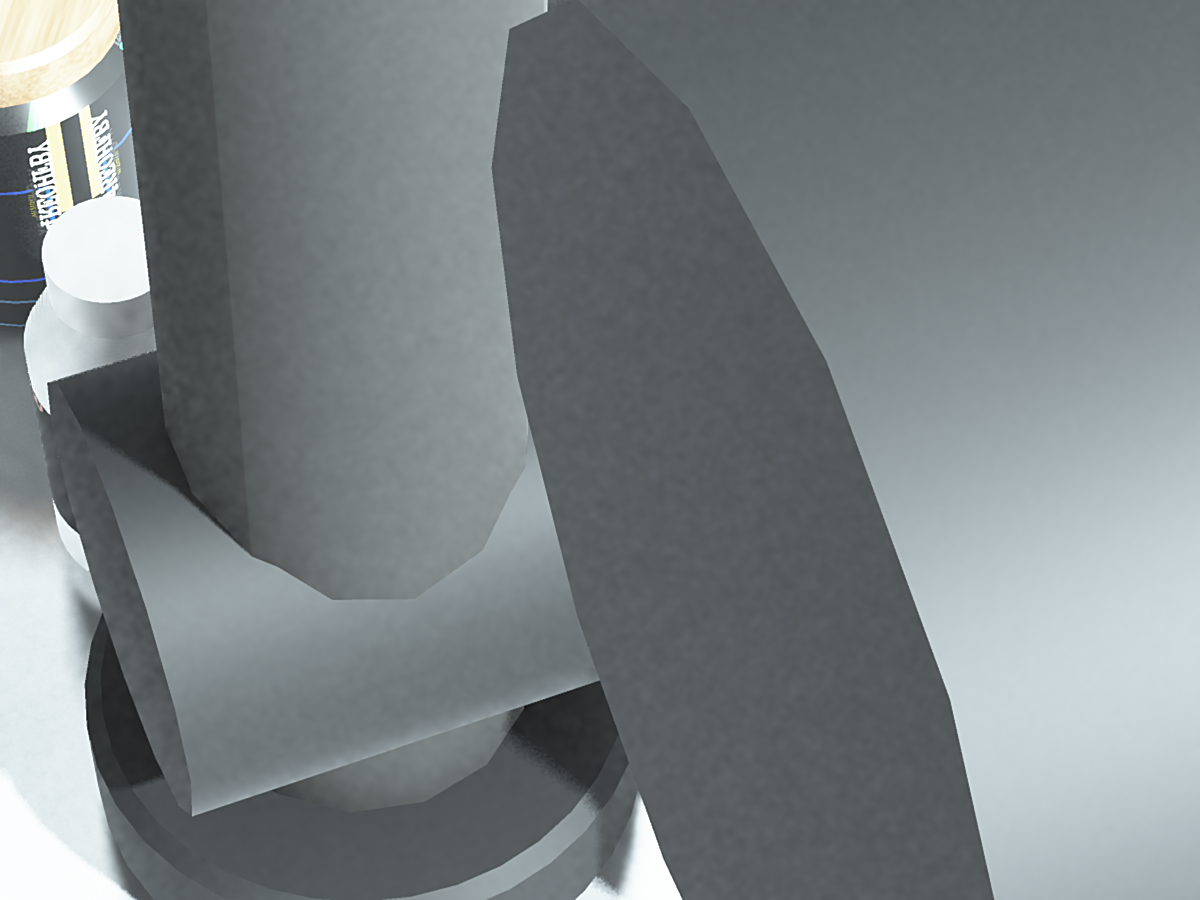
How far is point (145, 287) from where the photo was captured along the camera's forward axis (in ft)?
2.764

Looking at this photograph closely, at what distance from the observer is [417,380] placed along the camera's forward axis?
705 millimetres

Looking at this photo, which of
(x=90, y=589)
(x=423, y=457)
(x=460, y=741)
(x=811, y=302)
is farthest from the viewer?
(x=90, y=589)

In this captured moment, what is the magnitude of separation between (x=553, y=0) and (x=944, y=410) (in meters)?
0.774

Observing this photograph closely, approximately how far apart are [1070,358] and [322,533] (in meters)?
0.521

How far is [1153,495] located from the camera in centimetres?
23.2

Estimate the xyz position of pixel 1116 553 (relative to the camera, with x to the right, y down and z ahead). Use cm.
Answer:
(3.1, 0.6, 23.1)

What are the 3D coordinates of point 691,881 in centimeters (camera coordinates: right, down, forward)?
(0.7, 3.5, 31.1)

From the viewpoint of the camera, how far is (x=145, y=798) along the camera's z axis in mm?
844

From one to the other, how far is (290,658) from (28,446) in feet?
0.638

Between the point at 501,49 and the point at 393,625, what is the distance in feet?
0.566

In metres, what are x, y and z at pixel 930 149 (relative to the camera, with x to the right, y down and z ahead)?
(0.021, -0.019, 0.241)

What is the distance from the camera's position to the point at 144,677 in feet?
2.642

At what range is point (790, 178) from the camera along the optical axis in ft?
0.785

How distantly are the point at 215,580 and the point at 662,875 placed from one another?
16.1cm

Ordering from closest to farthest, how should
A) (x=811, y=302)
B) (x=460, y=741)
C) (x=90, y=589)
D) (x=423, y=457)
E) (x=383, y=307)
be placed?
(x=811, y=302), (x=383, y=307), (x=423, y=457), (x=460, y=741), (x=90, y=589)

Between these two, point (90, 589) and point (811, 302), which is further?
point (90, 589)

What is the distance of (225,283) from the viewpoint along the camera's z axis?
0.682m

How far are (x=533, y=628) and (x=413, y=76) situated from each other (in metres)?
0.190

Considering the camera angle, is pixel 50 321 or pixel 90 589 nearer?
pixel 50 321

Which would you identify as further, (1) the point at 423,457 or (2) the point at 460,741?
(2) the point at 460,741

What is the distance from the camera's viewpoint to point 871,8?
0.251m

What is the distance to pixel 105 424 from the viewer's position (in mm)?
773
